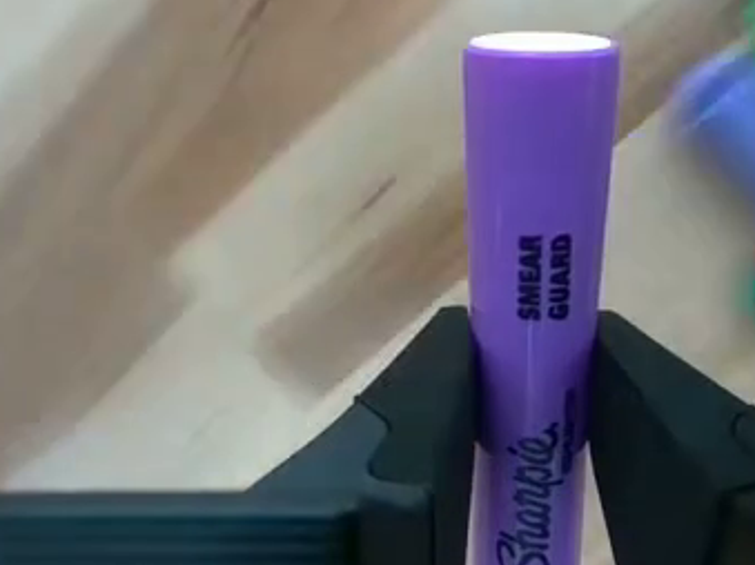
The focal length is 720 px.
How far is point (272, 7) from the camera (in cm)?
14.3
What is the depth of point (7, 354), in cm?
15.2
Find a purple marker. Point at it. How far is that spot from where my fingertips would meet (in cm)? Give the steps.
Where the fingertips would meet: pixel (539, 351), depth ≈ 11.0 cm
Purple marker: pixel (540, 74), depth ≈ 7.4 cm
Ahead = object depth − fingertip depth = 7.4 − 11.0 = -3.6 cm
Right of the fingertips ≈ -0.3 cm
Down from the fingertips ≈ -3.5 cm
Distance = √(ahead² + right² + down²) = √((-3.6)² + (-0.3)² + (-3.5)²) = 5.0 cm
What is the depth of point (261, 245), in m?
0.153
